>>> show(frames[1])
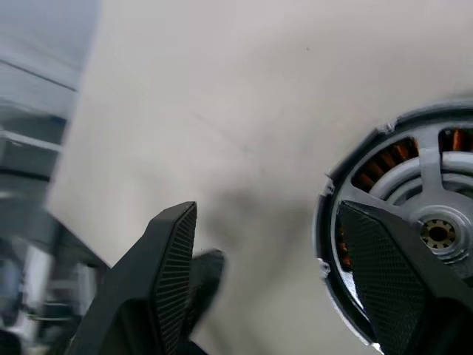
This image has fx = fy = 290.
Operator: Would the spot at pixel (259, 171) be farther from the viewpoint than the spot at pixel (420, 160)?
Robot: Yes
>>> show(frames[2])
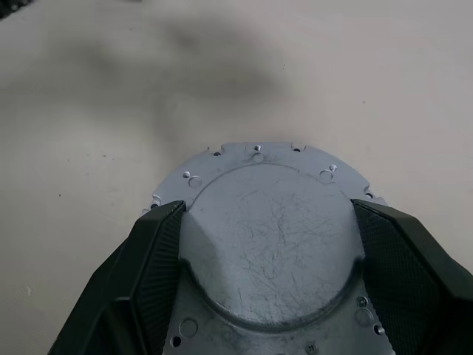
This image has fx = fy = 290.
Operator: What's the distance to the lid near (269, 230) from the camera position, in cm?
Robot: 9.2 cm
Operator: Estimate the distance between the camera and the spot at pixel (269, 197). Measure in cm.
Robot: 9.9 cm
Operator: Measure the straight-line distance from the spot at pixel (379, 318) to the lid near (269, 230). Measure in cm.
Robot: 3.8 cm
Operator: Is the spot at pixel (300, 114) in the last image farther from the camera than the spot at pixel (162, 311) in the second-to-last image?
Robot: Yes
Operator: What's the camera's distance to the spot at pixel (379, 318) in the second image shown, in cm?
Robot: 7.7 cm
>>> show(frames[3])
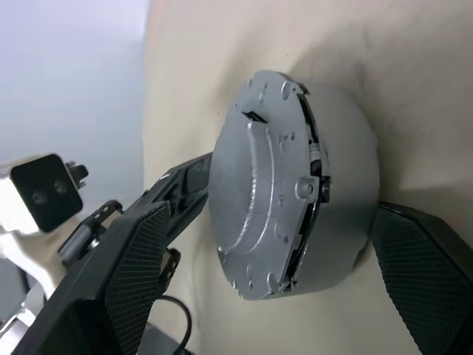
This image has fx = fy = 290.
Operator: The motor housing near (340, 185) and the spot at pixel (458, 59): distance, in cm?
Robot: 5.4 cm
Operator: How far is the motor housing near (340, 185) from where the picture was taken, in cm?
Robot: 7.9 cm
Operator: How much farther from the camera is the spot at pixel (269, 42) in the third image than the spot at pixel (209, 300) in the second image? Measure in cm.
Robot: 9.2 cm
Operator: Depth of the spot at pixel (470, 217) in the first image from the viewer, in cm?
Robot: 9.6 cm
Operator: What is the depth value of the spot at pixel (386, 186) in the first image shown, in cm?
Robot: 11.3 cm
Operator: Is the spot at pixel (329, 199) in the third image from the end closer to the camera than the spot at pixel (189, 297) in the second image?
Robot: No
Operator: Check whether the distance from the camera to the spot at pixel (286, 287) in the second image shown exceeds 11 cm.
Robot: No
